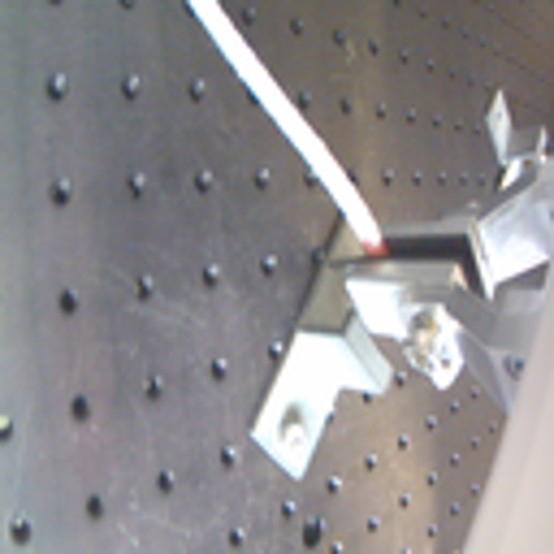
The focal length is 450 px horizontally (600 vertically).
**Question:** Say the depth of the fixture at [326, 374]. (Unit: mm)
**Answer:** 184mm

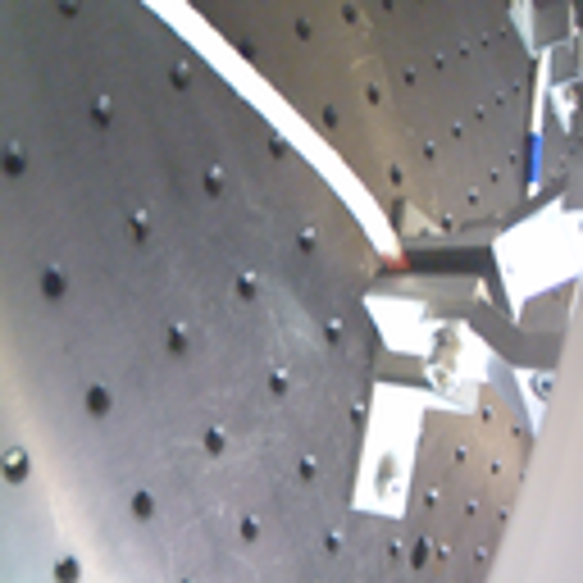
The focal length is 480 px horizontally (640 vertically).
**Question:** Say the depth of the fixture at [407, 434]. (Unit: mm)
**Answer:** 177mm

